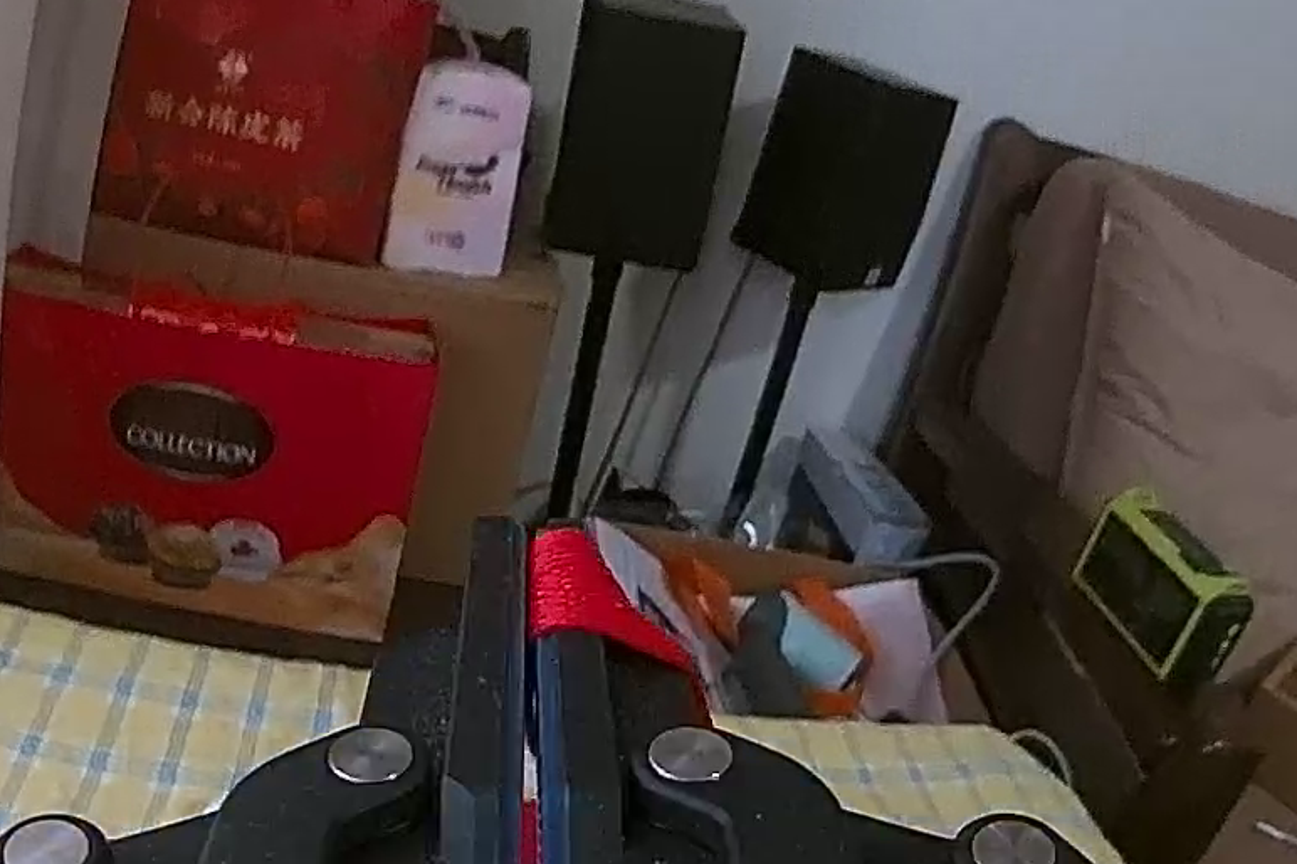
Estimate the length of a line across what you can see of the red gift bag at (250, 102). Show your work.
Physical span ~ 22.0 cm
Endpoints: (116, 75), (401, 134)
Span in the image = sqrt((401 - 116)**2 + (134 - 75)**2) = 291 px
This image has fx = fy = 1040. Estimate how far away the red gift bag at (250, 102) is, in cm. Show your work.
Distance from the camera = focal length * physical span / span in the image = 1040 * 22.0 / 291 = 78.6 cm
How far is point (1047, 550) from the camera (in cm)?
81.4
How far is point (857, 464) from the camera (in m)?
1.151
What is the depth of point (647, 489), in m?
1.151
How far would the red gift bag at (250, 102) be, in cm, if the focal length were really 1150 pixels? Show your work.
Distance from the camera = focal length * physical span / span in the image = 1150 * 22.0 / 291 = 86.9 cm
